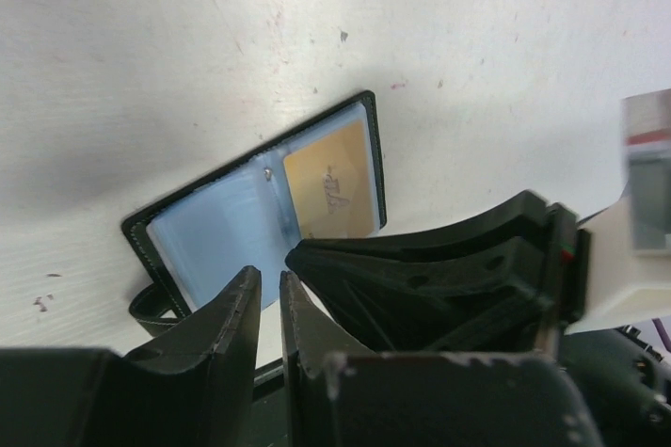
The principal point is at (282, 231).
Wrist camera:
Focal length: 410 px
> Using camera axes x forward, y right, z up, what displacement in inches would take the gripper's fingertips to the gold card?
(3.4, 1.2, 2.0)
